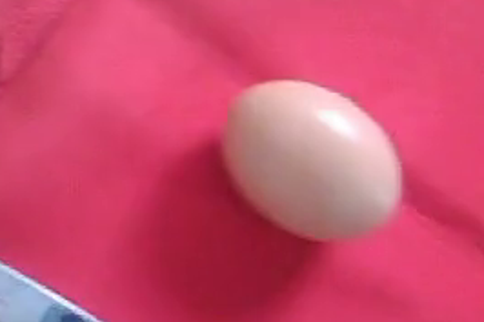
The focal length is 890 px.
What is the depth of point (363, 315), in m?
0.284
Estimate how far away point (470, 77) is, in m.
0.305
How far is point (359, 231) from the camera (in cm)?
25.8
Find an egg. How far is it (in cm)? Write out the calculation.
Position in the image: (310, 159)
Edges: (243, 93), (377, 227)
Size in the image = √((377 − 243)² + (227 − 93)²) = 190 px
Physical size ≈ 5.4 cm
Depth = focal length × physical size / size in the image = 890 × 5.4 / 190 = 25.3 cm
